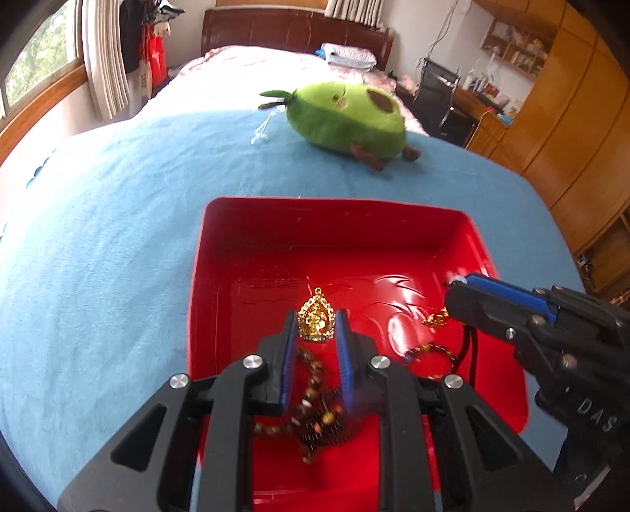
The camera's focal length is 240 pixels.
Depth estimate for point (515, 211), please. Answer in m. 0.385 metres
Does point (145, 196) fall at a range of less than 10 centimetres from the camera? nope
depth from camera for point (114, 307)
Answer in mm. 165 millimetres
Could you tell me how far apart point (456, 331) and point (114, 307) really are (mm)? 346 millimetres
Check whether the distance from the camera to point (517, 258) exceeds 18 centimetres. yep
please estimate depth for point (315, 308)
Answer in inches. 5.0 inches
